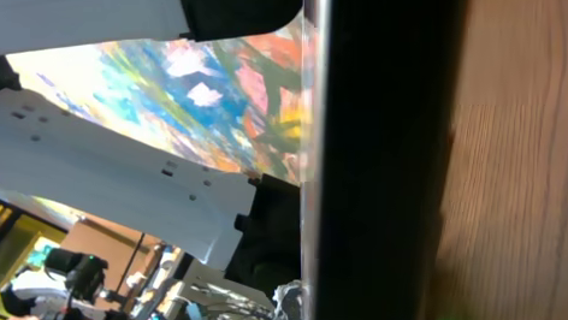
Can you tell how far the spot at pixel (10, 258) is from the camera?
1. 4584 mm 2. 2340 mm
1. 4584 mm
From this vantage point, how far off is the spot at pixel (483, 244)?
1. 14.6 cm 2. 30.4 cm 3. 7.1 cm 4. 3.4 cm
2. 30.4 cm
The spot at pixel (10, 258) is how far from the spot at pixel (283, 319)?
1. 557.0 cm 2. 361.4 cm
1. 557.0 cm
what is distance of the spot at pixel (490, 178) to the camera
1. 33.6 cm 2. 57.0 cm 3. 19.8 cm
1. 33.6 cm
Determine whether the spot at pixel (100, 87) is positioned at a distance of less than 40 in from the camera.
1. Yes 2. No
2. No
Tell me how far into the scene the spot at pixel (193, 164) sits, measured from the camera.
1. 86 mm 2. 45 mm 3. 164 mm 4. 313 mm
4. 313 mm
